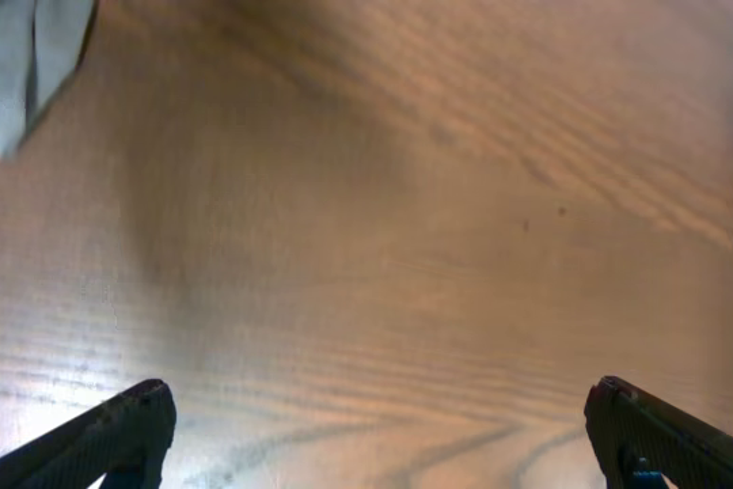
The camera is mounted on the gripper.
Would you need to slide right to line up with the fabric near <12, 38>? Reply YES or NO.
NO

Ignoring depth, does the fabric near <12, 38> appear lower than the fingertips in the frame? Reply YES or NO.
NO

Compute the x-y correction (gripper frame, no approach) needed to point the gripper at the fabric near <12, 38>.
14.3 centimetres to the left, 6.9 centimetres up

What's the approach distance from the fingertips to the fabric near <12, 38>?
11.6 centimetres

